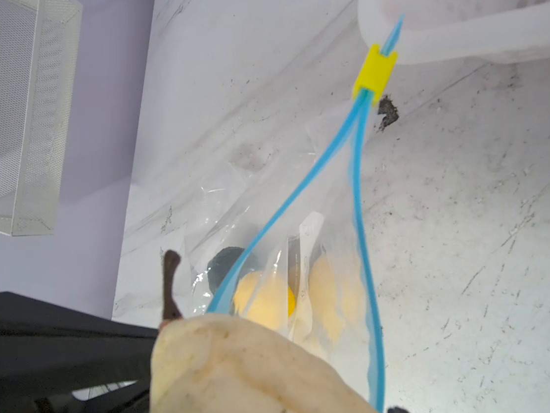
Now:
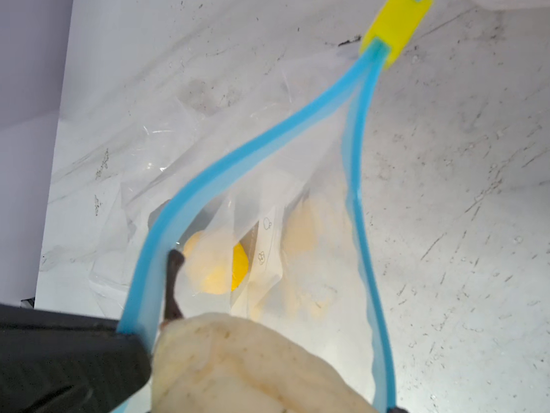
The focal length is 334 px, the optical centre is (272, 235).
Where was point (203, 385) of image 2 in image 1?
moved
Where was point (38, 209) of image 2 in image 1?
[112, 261]
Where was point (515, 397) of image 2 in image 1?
out of view
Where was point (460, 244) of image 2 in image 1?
[499, 277]
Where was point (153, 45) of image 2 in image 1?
[208, 117]
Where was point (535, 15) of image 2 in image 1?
[548, 63]
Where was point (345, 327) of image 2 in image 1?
[393, 362]
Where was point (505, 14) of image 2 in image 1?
[519, 64]
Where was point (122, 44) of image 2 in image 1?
[183, 117]
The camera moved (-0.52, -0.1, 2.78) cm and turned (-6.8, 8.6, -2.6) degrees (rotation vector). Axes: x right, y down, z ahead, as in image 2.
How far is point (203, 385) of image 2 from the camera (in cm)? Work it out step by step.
In image 1: it moved, so can't triangulate
Estimated depth ≈ 7.7 cm
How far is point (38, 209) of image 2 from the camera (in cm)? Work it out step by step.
In image 1: (112, 261)
Lens distortion: small
Without the rotation = (112, 261) rotated by (6.8, -8.6, 2.6) degrees = (45, 213)
Parallax in x = 45 - 38 = 7 px, too small to triangulate
Estimated depth ≈ 62.1 cm
